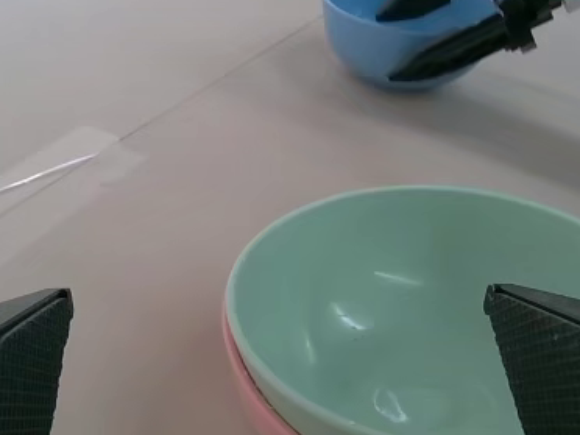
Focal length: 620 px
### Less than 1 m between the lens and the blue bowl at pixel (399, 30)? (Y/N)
Y.

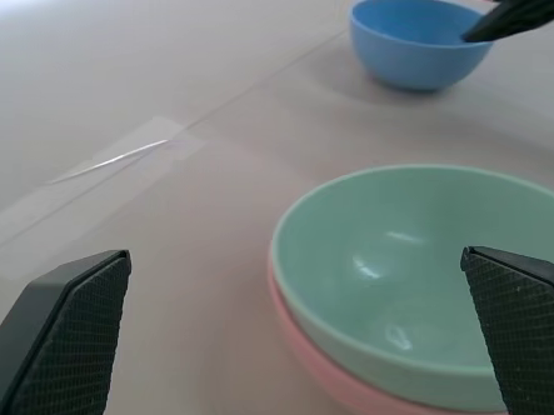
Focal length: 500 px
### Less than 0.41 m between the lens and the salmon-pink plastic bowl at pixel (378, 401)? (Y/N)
Y.

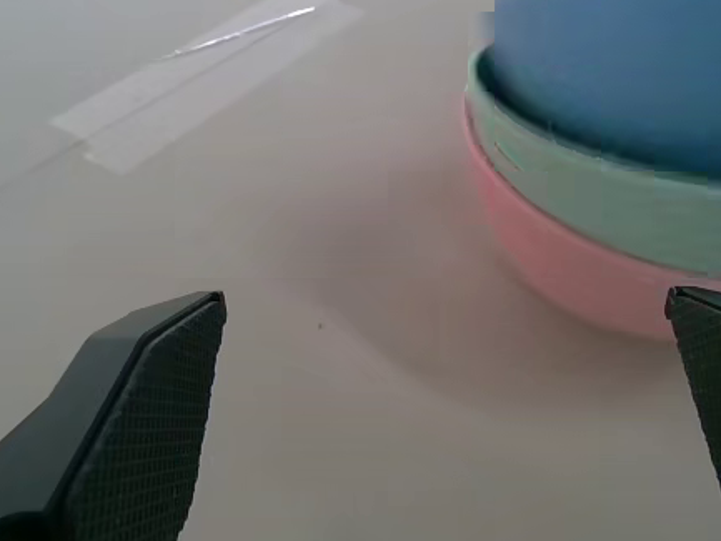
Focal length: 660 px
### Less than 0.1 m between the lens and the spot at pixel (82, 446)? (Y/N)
Y.

